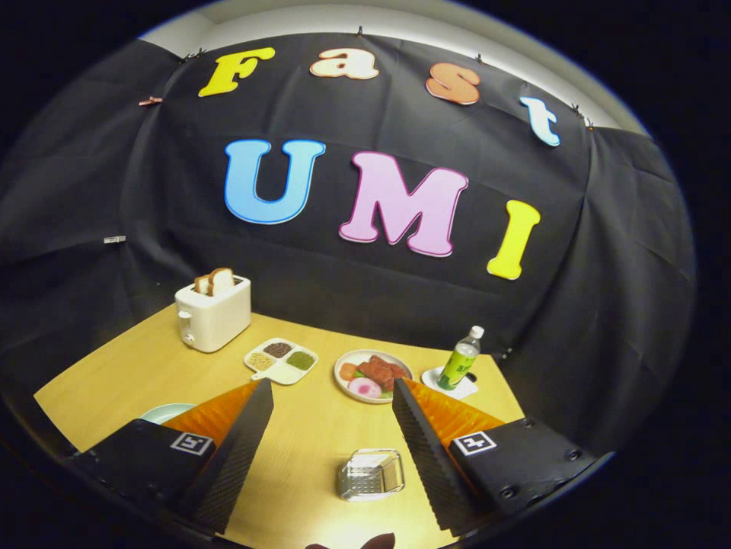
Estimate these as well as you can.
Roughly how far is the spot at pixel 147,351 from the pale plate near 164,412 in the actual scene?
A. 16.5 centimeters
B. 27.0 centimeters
B
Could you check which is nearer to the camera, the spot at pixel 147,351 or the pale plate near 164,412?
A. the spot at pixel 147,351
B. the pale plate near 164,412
B
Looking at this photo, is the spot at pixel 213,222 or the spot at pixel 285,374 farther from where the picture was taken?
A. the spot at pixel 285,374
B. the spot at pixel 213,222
B
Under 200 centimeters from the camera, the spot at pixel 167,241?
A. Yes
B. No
A
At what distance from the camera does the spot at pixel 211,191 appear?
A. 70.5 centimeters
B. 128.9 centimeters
A
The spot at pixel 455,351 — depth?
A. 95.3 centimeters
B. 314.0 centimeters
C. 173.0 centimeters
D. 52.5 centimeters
D
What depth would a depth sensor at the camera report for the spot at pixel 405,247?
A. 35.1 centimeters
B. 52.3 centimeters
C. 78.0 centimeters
C
